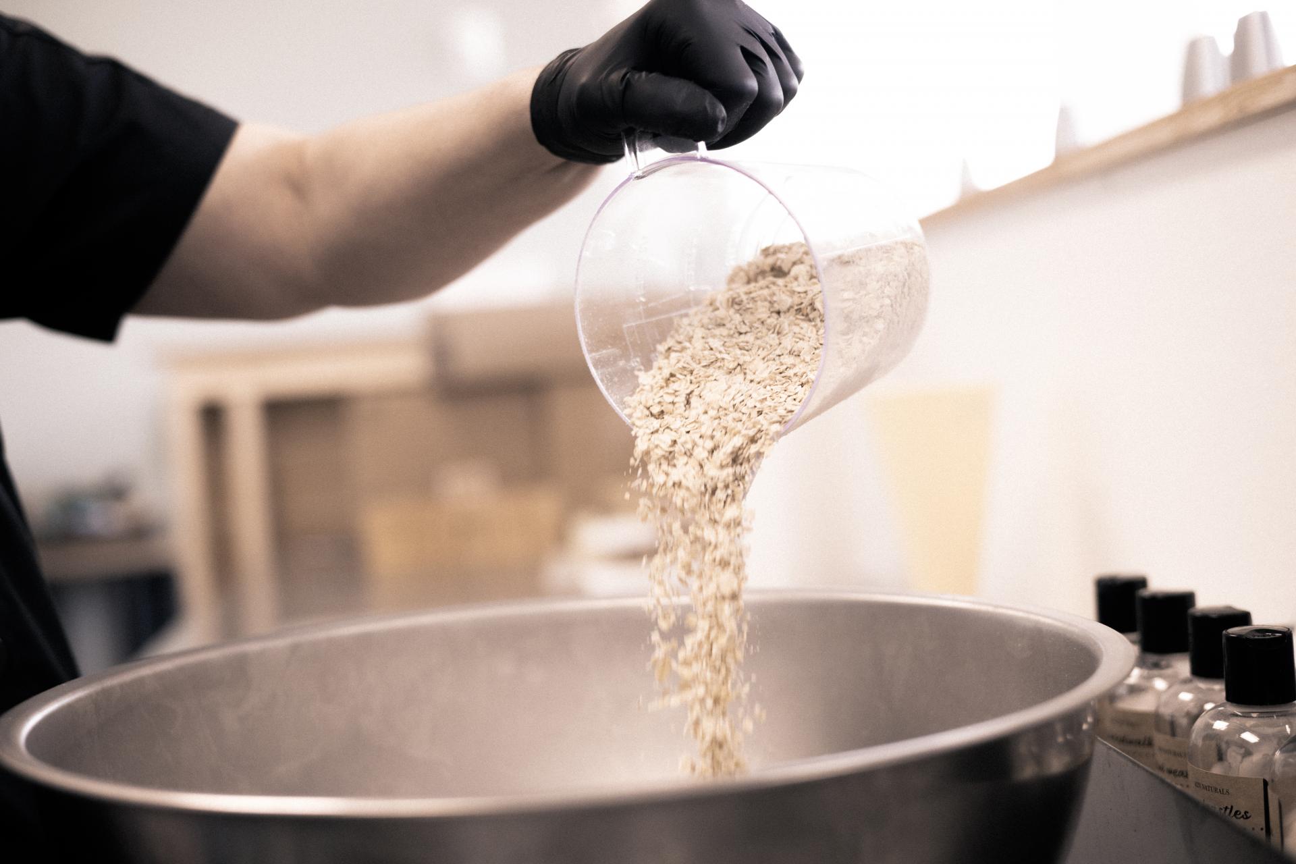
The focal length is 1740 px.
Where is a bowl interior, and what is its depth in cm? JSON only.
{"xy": [539, 696], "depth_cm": 90.3}
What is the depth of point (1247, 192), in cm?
88.9
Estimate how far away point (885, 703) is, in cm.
86.3
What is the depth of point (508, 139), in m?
0.99
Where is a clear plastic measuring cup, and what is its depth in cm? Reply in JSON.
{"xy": [729, 231], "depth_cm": 97.7}
